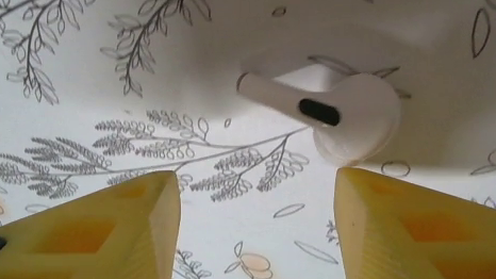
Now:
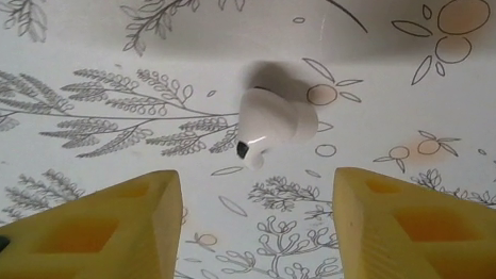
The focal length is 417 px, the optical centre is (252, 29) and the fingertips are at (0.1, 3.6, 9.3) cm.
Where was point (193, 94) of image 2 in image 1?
[209, 127]
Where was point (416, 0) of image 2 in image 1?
out of view
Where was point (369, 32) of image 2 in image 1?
[376, 1]
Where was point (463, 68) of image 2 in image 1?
out of view
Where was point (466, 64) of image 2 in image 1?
out of view
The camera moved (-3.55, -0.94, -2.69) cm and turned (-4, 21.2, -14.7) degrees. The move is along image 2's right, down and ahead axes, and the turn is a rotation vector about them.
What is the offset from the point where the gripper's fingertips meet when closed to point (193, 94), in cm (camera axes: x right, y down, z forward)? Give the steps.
Same point in image 1: (209, 127)
Lens distortion: small
Corrected for the turn = (209, 127) rotated by (4, -21.2, 14.7) degrees = (18, 70)
Disparity in x = 18 − 193 = -175 px
Pixels from centre = 18 − 252 = -234 px
Depth = (focal length × move right − pixels from centre × move ahead) ÷ disparity = (417 × (-3.55) − (-234) × (-2.69)) ÷ (-175) = (-1480.35 − 629.46) ÷ (-175) = -2109.81 ÷ (-175) = 12.1 cm
Right of the camera = (x − centre x) × depth ÷ focal length = (193 − 252) × 12.1 ÷ 417 = -1.7 cm
Down from the camera = (y − centre y) × depth ÷ focal length = (94 − 29) × 12.1 ÷ 417 = 1.9 cm
Offset = (right, down, depth) − fingertips = (-1.7, 1.9, 12.1) − (0.1, 3.6, 9.3) = (-1.8, -1.7, 2.8) cm
Between the fingers? no
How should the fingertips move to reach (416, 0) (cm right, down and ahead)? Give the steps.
Same point in image 1: out of view, so can't triangulate
Depth by eye ≈ 10.3 cm
Right of the camera = (x − centre x) × depth ÷ focal length = (416 − 252) × 10.3 ÷ 417 = 4.1 cm
Down from the camera = (y − centre y) × depth ÷ focal length = (0 − 29) × 10.3 ÷ 417 = -0.7 cm
Offset = (right, down, depth) − fingertips = (4.1, -0.7, 10.3) − (0.1, 3.6, 9.3) = (4.0, -4.3, 1.0) cm
Between the fingers? no
